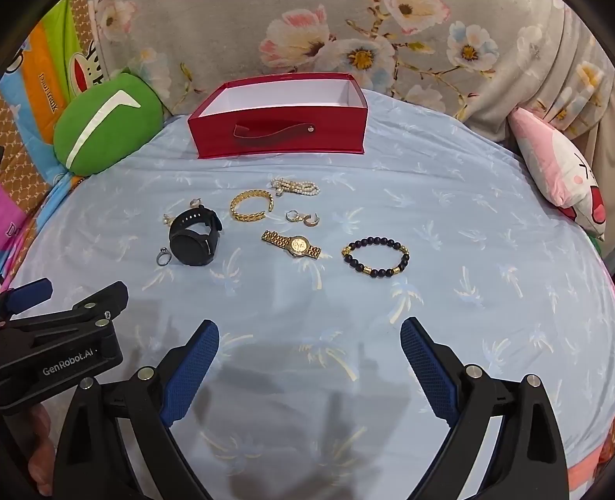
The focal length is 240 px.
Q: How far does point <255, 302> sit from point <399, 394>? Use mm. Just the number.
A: 153
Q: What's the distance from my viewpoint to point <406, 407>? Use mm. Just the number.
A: 153
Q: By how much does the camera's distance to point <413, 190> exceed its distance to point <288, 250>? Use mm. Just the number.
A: 86
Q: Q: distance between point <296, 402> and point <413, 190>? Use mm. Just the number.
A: 332
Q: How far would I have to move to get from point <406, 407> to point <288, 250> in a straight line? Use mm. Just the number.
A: 194
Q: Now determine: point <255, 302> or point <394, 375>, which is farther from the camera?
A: point <255, 302>
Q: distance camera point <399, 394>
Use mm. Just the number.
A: 160
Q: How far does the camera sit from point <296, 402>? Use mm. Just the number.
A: 160
